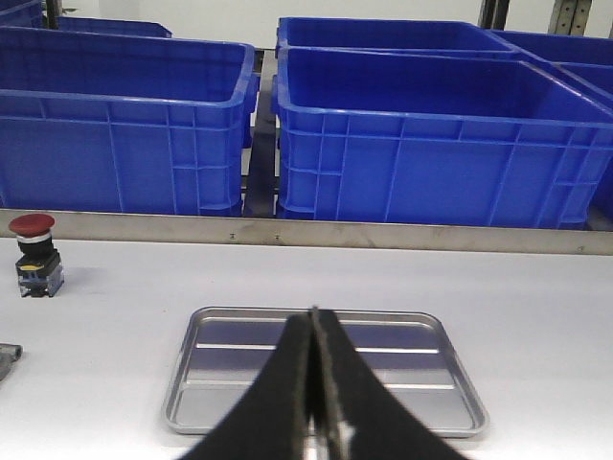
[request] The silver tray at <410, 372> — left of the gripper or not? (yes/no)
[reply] no
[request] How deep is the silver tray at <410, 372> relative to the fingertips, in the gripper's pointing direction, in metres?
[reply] The silver tray at <410, 372> is 0.231 metres ahead.
